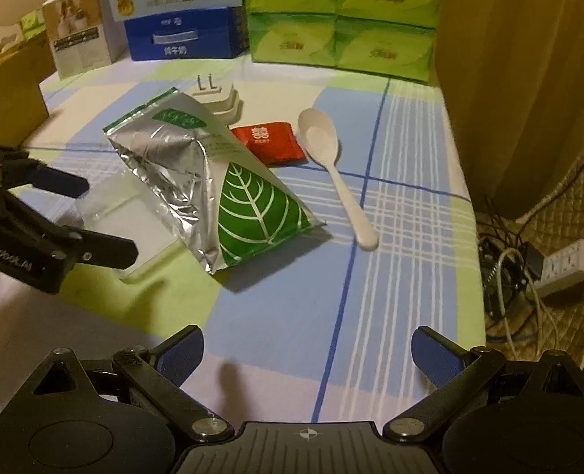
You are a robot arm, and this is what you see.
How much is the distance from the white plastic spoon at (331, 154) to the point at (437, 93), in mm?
219

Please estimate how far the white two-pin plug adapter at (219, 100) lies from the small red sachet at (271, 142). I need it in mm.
95

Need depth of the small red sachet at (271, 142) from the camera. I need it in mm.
280

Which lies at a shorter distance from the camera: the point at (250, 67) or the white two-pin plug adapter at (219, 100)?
white two-pin plug adapter at (219, 100)

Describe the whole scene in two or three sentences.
A black gripper reaches over a table covered with a pale blue and green checked cloth. On the cloth are a silver and green packet, a white spoon, a small red packet and a few white items, with boxes along the back edge. Some cables lie on the brown floor to the right.

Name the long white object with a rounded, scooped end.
A white spoon

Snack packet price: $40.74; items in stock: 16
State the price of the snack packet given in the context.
The snack packet's price is $40.74.

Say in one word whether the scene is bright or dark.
Bright

